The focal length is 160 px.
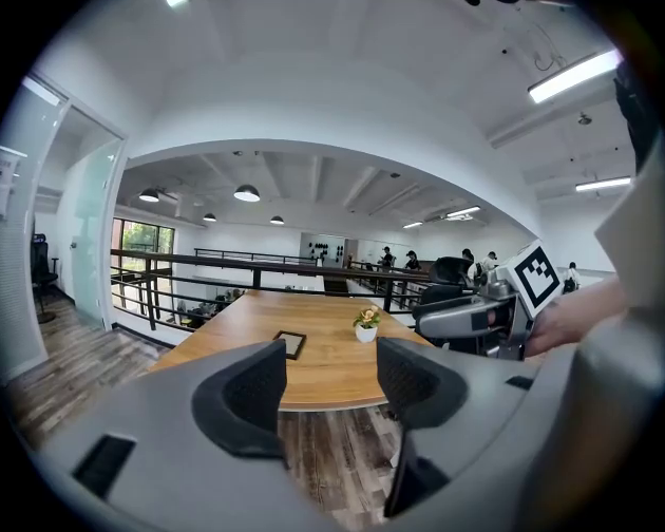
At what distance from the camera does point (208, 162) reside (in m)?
2.83

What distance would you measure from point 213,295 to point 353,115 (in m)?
5.97

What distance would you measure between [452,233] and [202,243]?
9.56 m

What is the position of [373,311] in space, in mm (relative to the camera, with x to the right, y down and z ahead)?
(167, 190, 631)

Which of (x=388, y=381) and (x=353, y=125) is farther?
(x=353, y=125)

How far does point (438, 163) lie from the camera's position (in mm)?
1492

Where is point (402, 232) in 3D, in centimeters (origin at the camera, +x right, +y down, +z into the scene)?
(281.6, -132.8, 599.4)

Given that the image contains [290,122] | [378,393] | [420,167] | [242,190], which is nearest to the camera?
[378,393]

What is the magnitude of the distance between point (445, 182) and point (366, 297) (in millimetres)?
1688

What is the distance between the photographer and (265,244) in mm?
5846

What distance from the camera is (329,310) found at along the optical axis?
965 millimetres

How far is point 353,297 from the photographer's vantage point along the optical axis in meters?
1.46

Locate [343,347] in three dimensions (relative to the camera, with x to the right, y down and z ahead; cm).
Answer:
(4.3, 31.4, 57.0)

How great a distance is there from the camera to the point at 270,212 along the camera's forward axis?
18.354 feet

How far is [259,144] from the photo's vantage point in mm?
1243

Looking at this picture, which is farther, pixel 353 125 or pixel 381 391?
pixel 353 125

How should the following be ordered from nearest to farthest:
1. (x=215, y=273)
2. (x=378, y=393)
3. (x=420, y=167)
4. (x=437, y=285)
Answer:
(x=378, y=393) → (x=437, y=285) → (x=420, y=167) → (x=215, y=273)

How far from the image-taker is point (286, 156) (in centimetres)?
332.1

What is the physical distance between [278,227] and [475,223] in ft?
23.00

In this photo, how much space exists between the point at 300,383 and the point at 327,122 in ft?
6.45

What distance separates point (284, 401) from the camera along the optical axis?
0.30 metres

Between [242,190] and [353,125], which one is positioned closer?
[353,125]
